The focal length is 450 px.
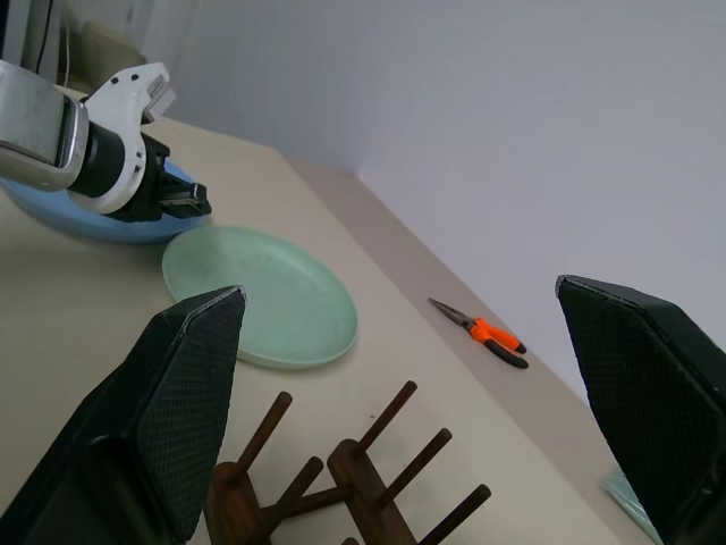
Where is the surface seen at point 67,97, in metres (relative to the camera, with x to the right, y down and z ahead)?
(-0.177, -0.106, 0.270)

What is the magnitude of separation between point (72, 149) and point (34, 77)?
4.1 centimetres

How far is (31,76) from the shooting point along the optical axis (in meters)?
0.248

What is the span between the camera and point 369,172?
0.901 meters

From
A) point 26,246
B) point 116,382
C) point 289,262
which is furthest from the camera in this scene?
point 289,262

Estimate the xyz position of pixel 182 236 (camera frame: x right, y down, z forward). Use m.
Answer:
(-0.170, -0.033, 0.432)

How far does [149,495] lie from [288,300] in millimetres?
410

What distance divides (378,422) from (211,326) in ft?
0.810

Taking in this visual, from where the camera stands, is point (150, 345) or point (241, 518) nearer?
point (150, 345)

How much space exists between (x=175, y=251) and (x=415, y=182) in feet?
1.695

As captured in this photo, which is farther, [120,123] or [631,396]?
[120,123]

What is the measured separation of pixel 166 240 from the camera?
0.426m

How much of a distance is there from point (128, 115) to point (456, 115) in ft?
1.880

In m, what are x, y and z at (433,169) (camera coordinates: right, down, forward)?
(0.135, -0.180, 0.794)

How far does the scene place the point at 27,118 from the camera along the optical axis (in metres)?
0.244

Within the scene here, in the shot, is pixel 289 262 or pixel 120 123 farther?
pixel 289 262

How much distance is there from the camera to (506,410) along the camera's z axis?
50.8 cm

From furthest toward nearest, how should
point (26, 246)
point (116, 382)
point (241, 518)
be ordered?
point (26, 246) > point (241, 518) > point (116, 382)

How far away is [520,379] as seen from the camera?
0.588 metres

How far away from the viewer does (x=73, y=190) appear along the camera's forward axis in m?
0.300

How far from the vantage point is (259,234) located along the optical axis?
0.533m

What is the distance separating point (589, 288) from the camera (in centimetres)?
8.8

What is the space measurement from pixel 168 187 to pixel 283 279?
0.172 meters
